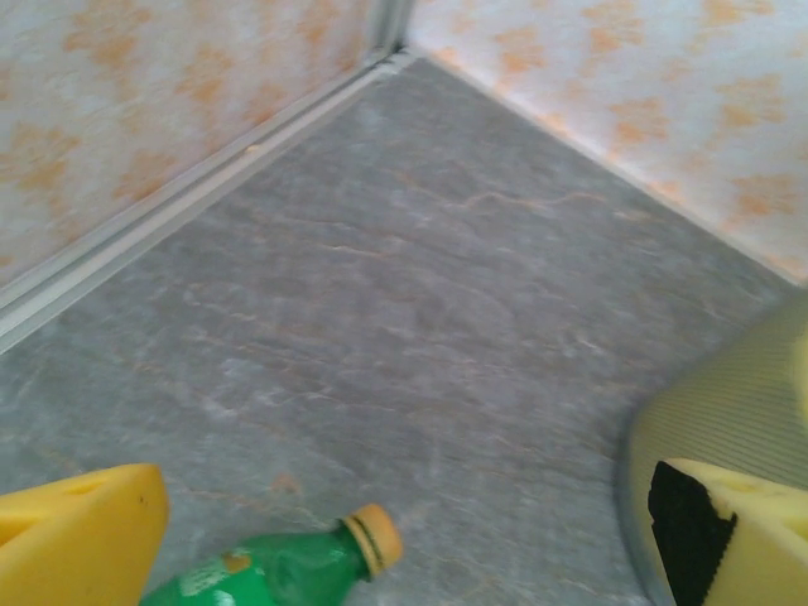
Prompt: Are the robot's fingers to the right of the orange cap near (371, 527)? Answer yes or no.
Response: yes

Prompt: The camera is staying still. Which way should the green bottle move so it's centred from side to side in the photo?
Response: right

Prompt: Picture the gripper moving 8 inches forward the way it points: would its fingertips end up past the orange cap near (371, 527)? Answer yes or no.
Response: yes

